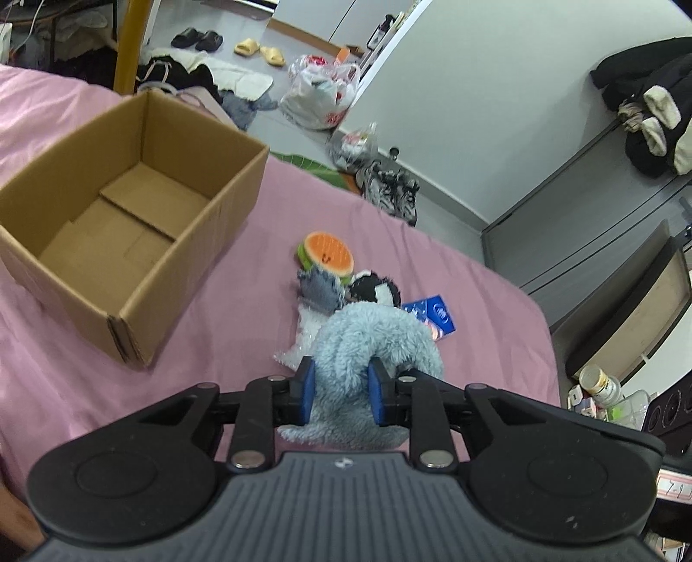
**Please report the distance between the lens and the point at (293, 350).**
27.0 cm

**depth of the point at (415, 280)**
40.4 cm

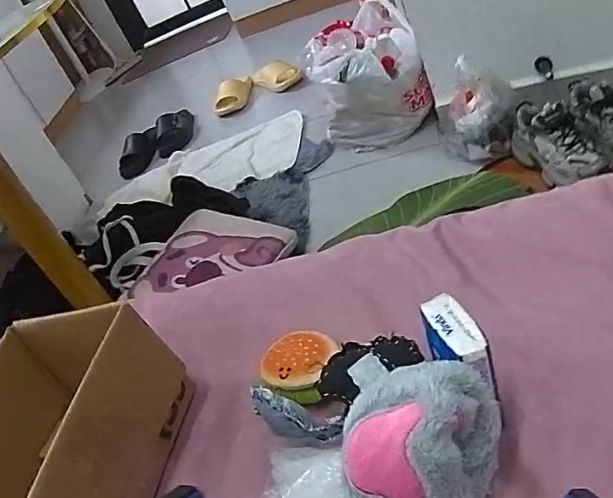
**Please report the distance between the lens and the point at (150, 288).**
123.7 cm

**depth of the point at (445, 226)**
48.6 cm

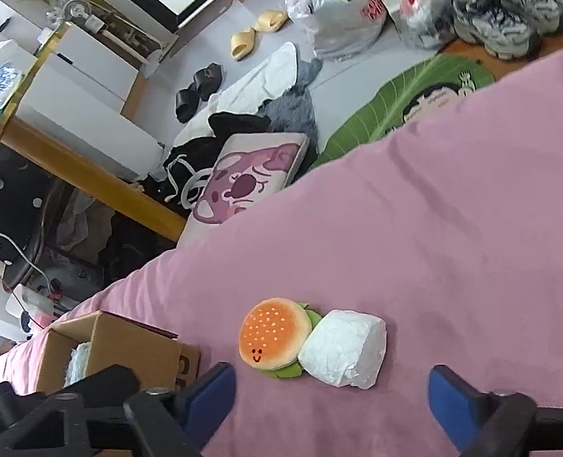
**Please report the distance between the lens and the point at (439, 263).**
22.6 cm

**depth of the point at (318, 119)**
116.9 cm

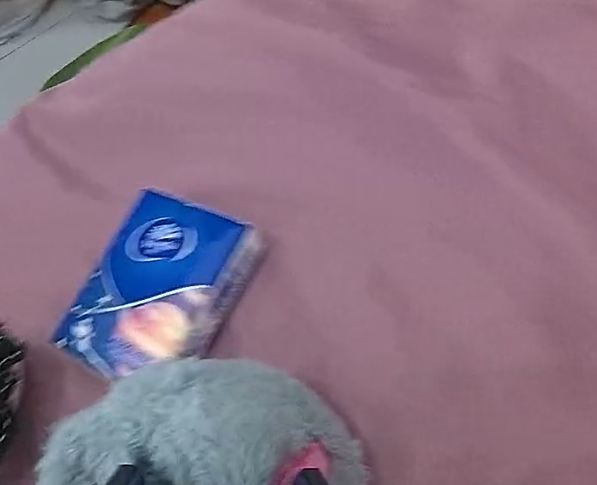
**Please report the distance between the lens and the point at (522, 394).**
17.8 cm

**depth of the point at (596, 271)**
18.6 cm

